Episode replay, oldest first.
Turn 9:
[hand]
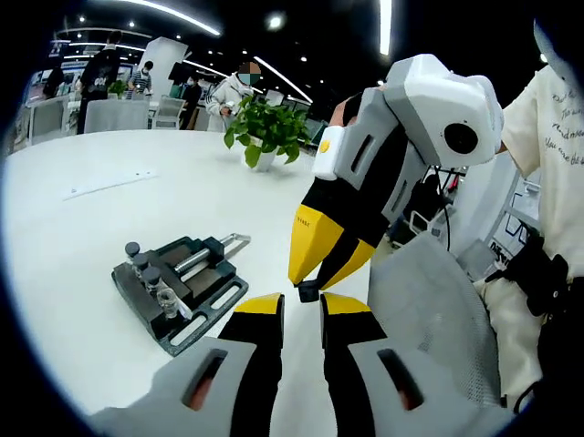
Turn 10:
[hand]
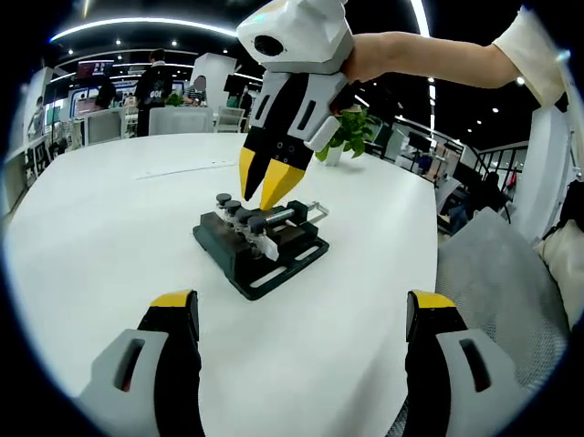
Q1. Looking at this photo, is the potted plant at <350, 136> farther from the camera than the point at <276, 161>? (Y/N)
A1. Y

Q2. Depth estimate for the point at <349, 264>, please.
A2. 26.8 cm

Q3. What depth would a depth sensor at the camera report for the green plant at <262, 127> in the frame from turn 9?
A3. 65.9 cm

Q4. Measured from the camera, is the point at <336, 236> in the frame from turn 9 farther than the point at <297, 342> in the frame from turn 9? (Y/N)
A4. N

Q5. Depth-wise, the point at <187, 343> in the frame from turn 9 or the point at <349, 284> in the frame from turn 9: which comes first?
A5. the point at <187, 343> in the frame from turn 9

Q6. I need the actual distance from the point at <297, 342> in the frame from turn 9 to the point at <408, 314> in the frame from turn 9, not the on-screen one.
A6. 19.2 cm

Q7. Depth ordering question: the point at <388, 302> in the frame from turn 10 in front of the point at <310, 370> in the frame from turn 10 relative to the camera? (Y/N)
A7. N

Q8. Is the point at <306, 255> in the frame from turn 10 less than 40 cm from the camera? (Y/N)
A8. Y

